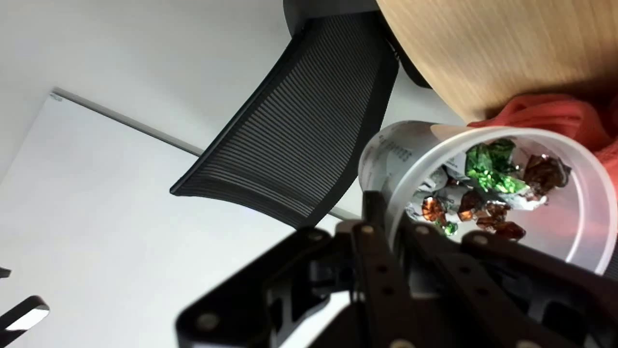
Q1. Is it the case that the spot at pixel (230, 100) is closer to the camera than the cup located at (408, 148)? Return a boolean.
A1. false

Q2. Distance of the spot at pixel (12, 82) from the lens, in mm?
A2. 1023 mm

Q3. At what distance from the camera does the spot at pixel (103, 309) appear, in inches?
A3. 41.1 in

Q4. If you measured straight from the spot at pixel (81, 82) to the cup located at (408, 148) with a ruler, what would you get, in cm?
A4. 114.9 cm

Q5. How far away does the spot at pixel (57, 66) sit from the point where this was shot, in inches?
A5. 40.4 in

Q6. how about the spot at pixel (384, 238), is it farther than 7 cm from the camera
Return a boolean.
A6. true

